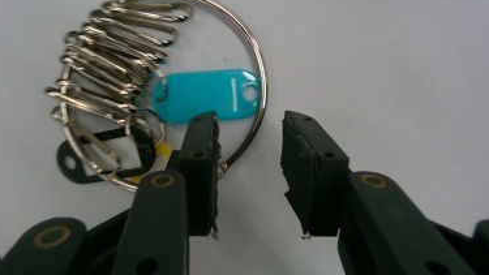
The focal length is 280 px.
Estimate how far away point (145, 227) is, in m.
0.054
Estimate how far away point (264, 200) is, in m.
0.133
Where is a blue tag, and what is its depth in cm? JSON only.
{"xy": [202, 91], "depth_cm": 12.5}
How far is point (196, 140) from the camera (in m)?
0.081
